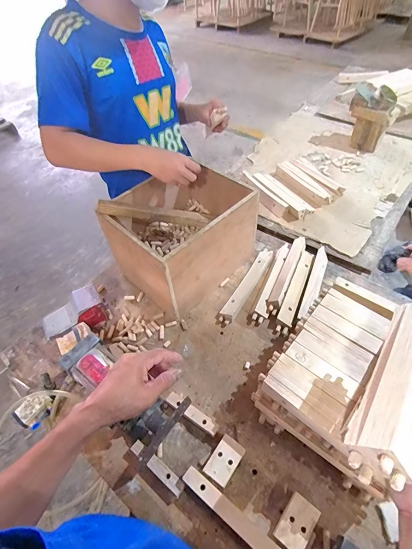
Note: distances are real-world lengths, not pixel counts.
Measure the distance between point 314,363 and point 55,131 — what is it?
74.7 cm

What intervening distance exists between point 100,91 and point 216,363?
71.3 centimetres

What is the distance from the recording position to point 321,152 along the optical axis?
1.245m

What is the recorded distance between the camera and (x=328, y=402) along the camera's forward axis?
51.6cm

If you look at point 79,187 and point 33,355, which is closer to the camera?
point 33,355

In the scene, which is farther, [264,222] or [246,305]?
[264,222]

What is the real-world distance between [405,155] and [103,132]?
3.680 feet

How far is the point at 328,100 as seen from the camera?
1533 mm

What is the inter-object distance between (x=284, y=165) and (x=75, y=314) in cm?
87.3

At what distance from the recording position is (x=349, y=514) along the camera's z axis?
1.770 feet

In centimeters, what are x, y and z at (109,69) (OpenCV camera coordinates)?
(-23.0, -49.1, 73.1)

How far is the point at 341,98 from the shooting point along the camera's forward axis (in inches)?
59.60

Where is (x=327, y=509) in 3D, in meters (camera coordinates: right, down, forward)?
(0.217, 0.420, 0.545)

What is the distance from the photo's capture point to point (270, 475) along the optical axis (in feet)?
1.913

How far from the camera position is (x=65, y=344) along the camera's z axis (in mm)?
726

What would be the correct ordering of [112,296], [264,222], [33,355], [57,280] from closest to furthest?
[33,355] → [112,296] → [264,222] → [57,280]

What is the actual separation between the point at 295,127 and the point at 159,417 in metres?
1.325

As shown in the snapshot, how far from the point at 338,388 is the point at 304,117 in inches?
51.85

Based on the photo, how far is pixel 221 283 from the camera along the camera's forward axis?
2.842ft

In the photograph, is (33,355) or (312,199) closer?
(33,355)

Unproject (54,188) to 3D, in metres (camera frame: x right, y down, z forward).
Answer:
(-1.288, -0.735, 2.597)

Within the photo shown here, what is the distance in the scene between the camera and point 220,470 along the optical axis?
57.3 centimetres

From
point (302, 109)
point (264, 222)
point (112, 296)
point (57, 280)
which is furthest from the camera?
point (57, 280)
